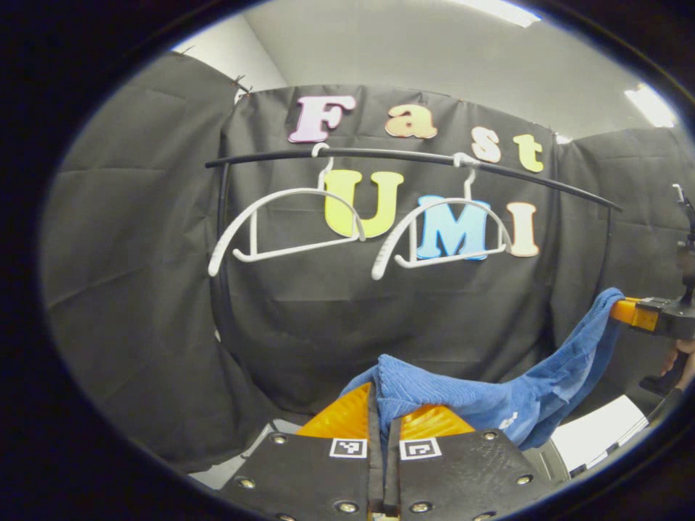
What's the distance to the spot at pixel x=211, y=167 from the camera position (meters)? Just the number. 0.412
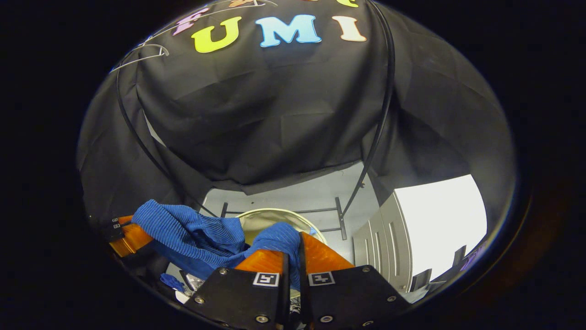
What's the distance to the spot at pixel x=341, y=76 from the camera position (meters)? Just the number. 0.705
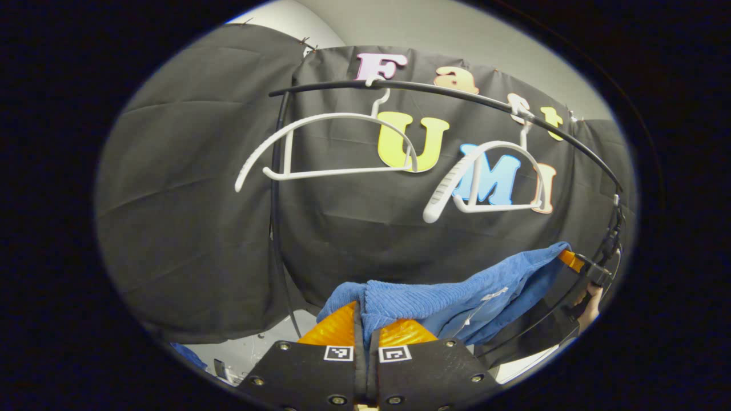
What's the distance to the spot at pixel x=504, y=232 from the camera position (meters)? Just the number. 0.768
